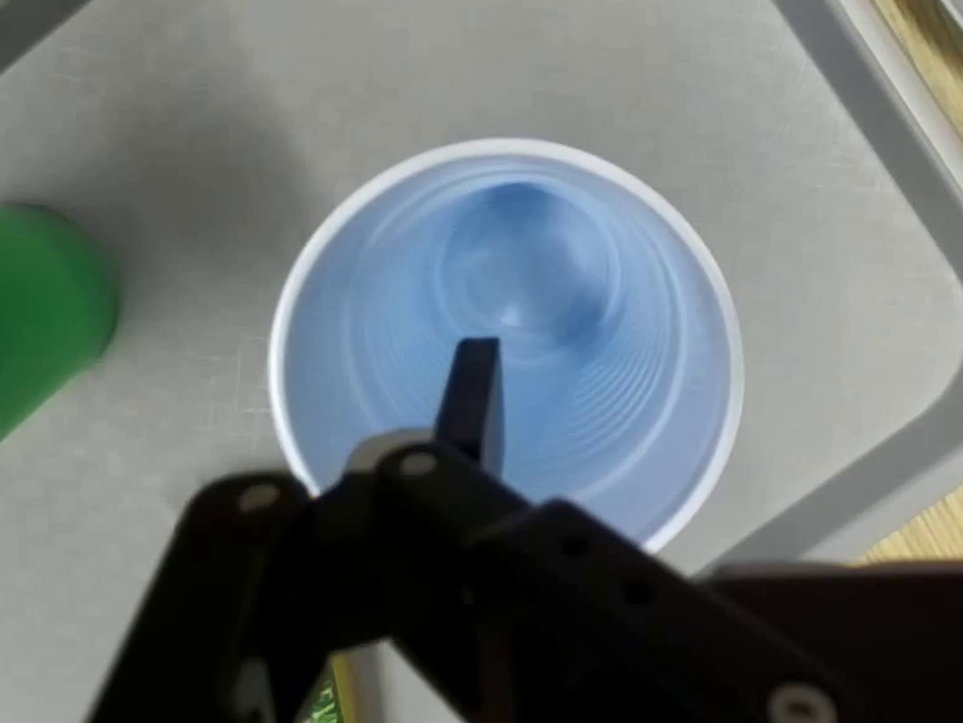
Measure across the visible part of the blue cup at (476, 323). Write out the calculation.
Physical size ≈ 8.9 cm
Edges: (283, 291), (742, 369)
Apparent size = √((742 − 283)² + (369 − 291)²) = 466 px
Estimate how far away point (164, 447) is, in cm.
30.0
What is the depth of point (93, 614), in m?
0.310
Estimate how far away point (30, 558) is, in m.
0.306
